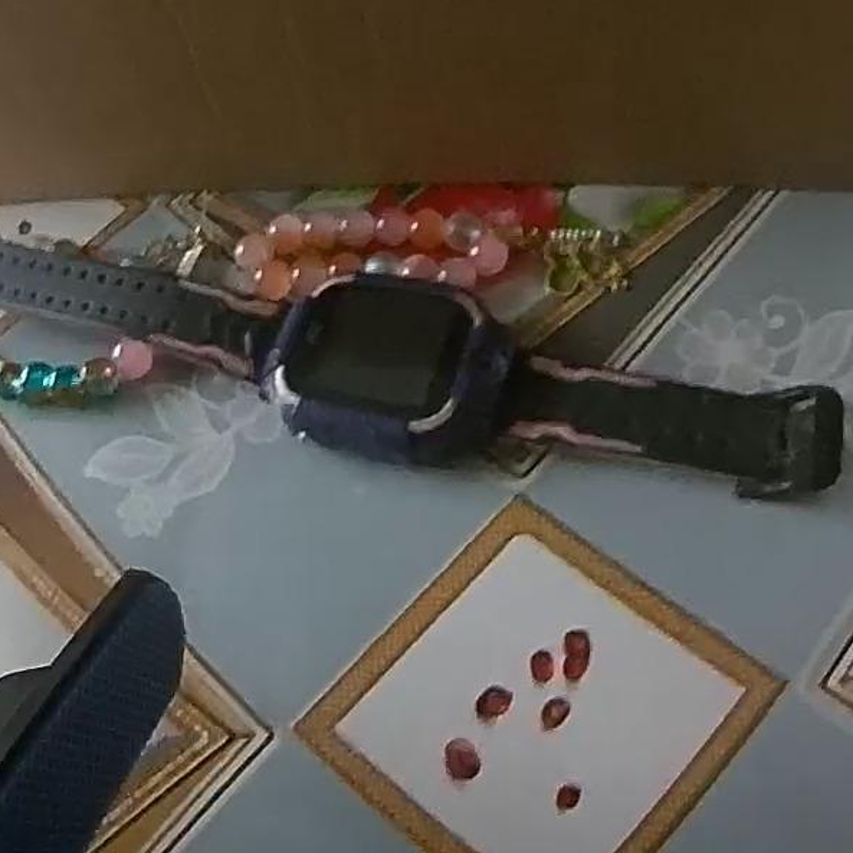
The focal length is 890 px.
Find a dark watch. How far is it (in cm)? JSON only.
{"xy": [389, 368], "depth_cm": 17.6}
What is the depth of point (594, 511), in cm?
17.2
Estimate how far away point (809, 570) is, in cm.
16.2
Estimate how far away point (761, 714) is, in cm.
14.7
